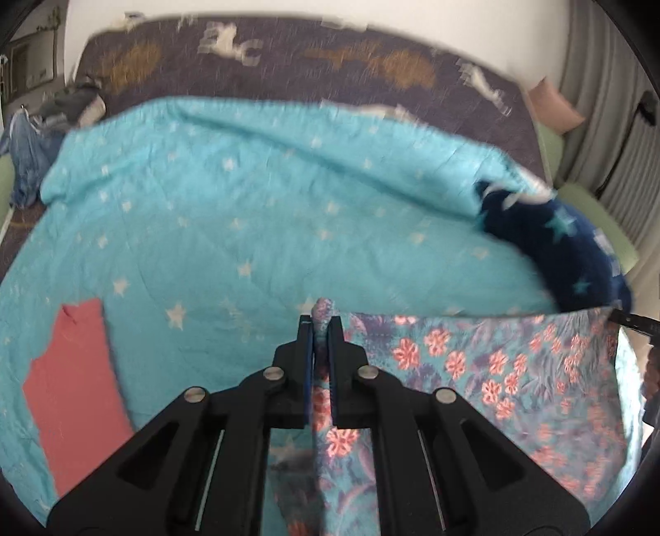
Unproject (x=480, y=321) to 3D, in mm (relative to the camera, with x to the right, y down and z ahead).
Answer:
(158, 60, 209)

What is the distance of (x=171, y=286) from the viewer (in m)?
0.23

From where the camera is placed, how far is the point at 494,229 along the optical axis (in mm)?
350

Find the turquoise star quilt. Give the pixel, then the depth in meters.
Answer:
[247,215], 0.340 meters

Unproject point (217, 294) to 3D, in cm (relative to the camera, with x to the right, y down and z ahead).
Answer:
(-9.4, 3.1, 22.0)

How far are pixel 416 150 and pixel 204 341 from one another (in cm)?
56.2

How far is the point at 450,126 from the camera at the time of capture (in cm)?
63.2

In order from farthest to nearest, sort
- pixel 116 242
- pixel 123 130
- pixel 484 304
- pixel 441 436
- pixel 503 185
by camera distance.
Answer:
pixel 123 130 → pixel 503 185 → pixel 116 242 → pixel 484 304 → pixel 441 436

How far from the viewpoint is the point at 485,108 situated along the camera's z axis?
66.3cm

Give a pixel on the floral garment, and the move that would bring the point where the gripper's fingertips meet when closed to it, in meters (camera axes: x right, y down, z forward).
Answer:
(487, 371), offset (0.139, 0.057, 0.031)

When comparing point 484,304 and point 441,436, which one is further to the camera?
point 484,304

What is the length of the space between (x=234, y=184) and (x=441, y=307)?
38.9 centimetres

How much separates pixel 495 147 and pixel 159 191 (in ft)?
3.20

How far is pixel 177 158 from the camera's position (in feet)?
1.43

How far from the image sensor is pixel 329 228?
0.31 metres

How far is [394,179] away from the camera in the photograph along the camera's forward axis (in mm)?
480

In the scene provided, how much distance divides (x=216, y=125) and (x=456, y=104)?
745mm

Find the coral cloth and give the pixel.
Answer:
[69,391]

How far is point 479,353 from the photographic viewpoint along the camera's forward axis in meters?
0.18

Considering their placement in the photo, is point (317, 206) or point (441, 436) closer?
point (441, 436)
